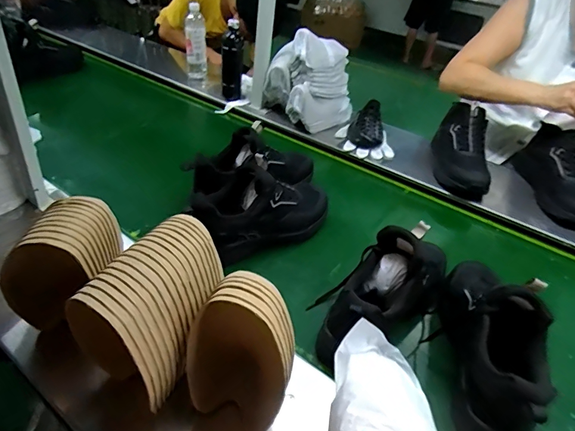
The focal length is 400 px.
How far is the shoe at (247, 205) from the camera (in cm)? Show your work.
Opposite edges: (205, 227), (320, 189)
Physical span parallel to the image plane ≈ 21.5 cm
Span in pixels = √((320 - 205)² + (227 - 189)²) = 121 px
Depth = focal length · physical span / span in pixels = 400 · 21.5 / 121 = 71.1 cm
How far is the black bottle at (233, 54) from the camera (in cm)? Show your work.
Opposite edges: (232, 18), (232, 101)
Physical span parallel to the image plane ≈ 25.1 cm
Span in pixels = 101 - 18 = 83 px
Depth = focal length · physical span / span in pixels = 400 · 25.1 / 83 = 121.0 cm
